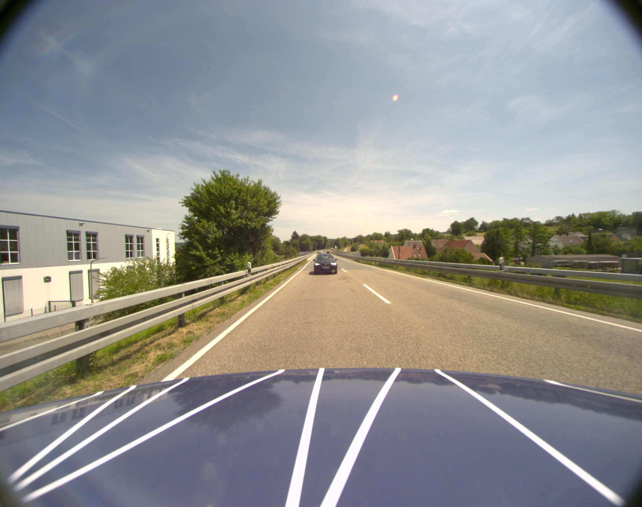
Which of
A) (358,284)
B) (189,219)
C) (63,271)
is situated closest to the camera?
(358,284)

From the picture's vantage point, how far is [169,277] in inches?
649

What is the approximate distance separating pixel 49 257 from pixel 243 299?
4851 cm

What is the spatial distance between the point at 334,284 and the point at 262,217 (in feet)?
35.2

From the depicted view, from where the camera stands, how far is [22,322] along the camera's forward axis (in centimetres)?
3091

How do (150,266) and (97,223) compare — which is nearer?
(150,266)

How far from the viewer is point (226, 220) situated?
744 inches

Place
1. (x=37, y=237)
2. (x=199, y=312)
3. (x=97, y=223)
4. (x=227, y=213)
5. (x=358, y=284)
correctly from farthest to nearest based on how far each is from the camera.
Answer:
(x=97, y=223), (x=37, y=237), (x=227, y=213), (x=358, y=284), (x=199, y=312)

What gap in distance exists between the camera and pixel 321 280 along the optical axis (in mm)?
13982

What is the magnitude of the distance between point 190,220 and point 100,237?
4214 cm

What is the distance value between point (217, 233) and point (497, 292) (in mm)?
20215

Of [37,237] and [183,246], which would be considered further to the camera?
[37,237]

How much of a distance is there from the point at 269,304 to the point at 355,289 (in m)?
4.21

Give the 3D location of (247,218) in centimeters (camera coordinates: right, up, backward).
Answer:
(-646, 321, -1954)

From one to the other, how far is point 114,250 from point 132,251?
11175mm

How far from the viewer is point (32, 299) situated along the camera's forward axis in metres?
33.4

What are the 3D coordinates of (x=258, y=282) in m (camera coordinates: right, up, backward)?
(-2.80, -1.16, -9.91)

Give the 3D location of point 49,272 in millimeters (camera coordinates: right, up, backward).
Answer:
(-42898, -2552, -35489)

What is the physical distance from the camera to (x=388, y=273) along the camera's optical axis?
58.1 feet

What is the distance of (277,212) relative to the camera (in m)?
24.6

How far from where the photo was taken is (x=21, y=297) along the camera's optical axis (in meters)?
32.0

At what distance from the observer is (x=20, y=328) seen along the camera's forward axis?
26838 mm

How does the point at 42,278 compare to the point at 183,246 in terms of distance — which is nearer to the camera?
the point at 183,246
